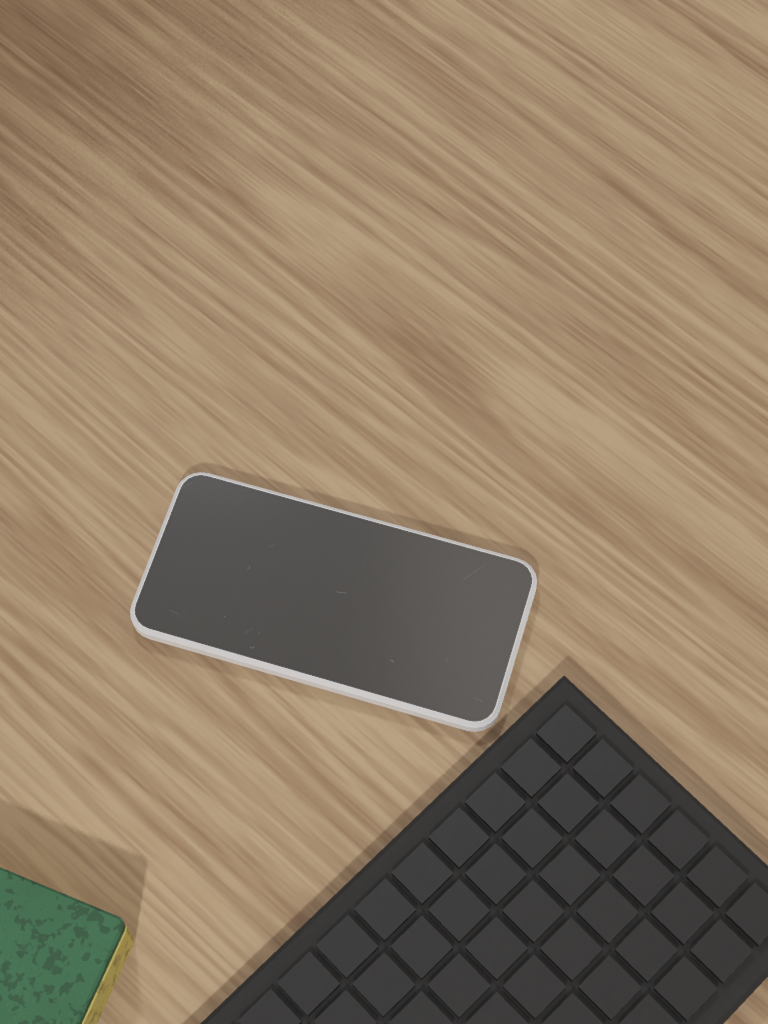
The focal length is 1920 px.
Compare the depth of the spot at column 114, row 960 and the spot at column 630, row 172. Which is farther?
Answer: spot at column 630, row 172
what depth is the spot at column 227, row 358 at
Measure in inches. Roughly is fine.
Answer: 32
Depth to the spot at column 558, row 799, please. Measure in inches. Roughly is fine.
Answer: 28
How much more remote from the camera is the spot at column 25, row 60 than the phone at column 336, row 601? Measure in inches. Roughly is fine.
Answer: 5
In this picture, how far from the camera is the spot at column 179, row 551? Measure in inches. Roughly is fine.
Answer: 30
